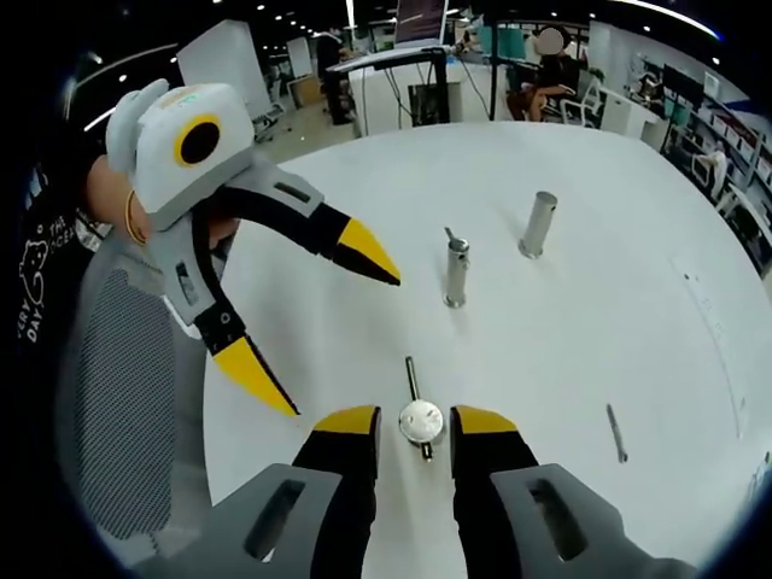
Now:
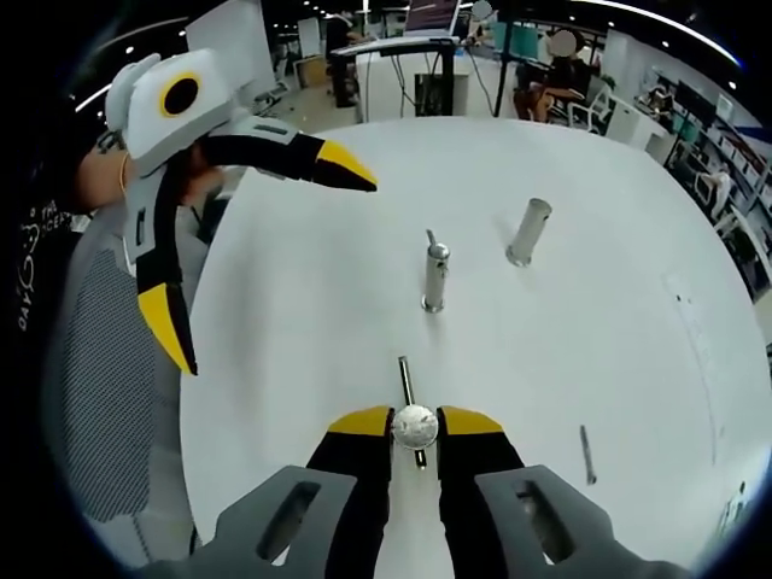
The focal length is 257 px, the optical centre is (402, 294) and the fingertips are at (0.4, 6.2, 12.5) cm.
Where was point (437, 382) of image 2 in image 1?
[463, 372]
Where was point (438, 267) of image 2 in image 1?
[459, 259]
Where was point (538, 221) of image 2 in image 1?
[546, 213]
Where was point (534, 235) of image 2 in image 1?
[544, 227]
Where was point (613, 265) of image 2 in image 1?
[621, 250]
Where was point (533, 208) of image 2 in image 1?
[540, 201]
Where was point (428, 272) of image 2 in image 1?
[450, 265]
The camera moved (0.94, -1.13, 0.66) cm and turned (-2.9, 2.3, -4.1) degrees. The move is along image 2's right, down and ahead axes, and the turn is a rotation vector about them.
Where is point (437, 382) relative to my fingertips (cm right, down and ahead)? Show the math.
Match in image 1: (463, 372)
Lens distortion: small
Without the rotation = (463, 372) rotated by (2.9, -2.3, 4.1) degrees = (446, 361)
Disparity in y = 361 - 382 = -21 px
Pixels from centre = 361 - 294 = 67 px
Depth = (focal length * move down - pixels from centre * move ahead) / disparity = (257 * (-1.13) - 67 * 0.66) / (-21) = (-290.41 - 44.22) / (-21) = -334.63 / (-21) = 15.9 cm
Right of the camera ≈ 2.3 cm
Down from the camera ≈ 5.8 cm
Offset = (right, down, depth) - fingertips = (2.3, 5.8, 15.9) - (0.4, 6.2, 12.5) = (1.9, -0.4, 3.4) cm
Would the fingertips close on that exact spot? no
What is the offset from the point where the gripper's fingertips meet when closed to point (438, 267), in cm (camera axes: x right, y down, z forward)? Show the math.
Match in image 1: (459, 259)
Lens distortion: small
Without the rotation = (459, 259) rotated by (2.9, -2.3, 4.1) degrees = (451, 250)
Disparity in y = 250 - 267 = -17 px
Pixels from centre = 250 - 294 = -44 px
Depth = (focal length * move down - pixels from centre * move ahead) / disparity = (257 * (-1.13) - (-44) * 0.66) / (-17) = (-290.41 - (-29.04)) / (-17) = -261.37 / (-17) = 15.4 cm
Right of the camera = (x - centre x) * depth / focal length = (438 - 402) * 15.4 / 257 = 2.2 cm
Down from the camera = (y - centre y) * depth / focal length = (267 - 294) * 15.4 / 257 = -1.6 cm
Offset = (right, down, depth) - fingertips = (2.2, -1.6, 15.4) - (0.4, 6.2, 12.5) = (1.8, -7.8, 2.9) cm
Would the fingertips close on that exact spot? no
